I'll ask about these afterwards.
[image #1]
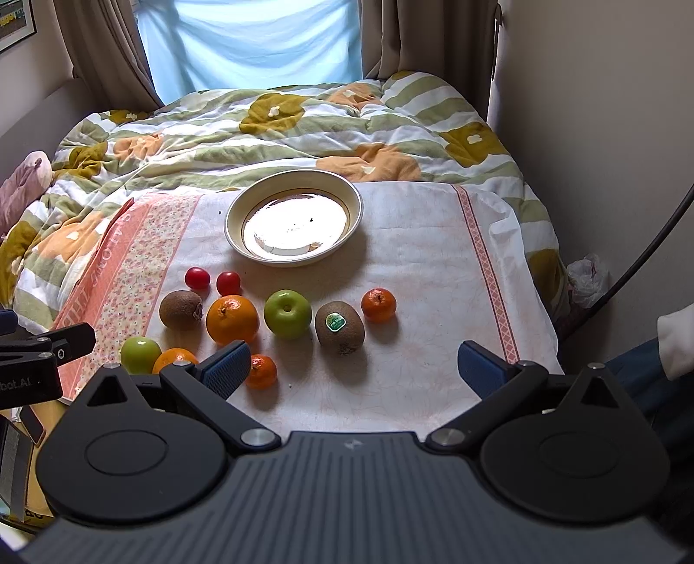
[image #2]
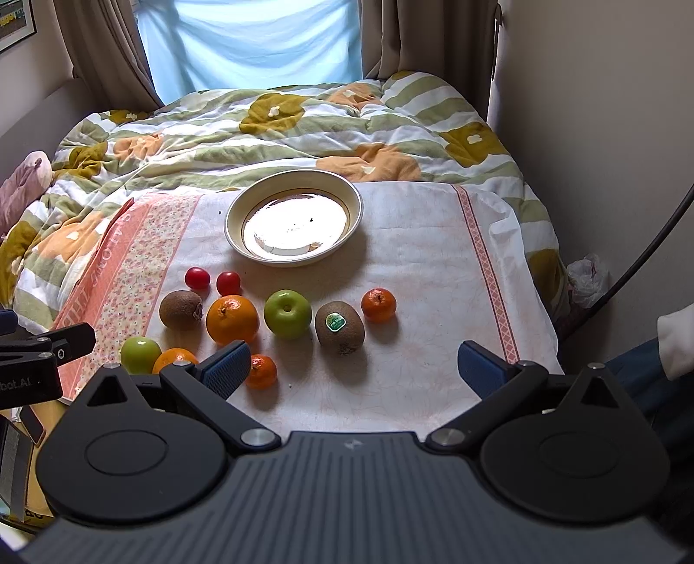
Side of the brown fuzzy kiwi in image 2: left.
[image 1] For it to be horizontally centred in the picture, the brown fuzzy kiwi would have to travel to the right.
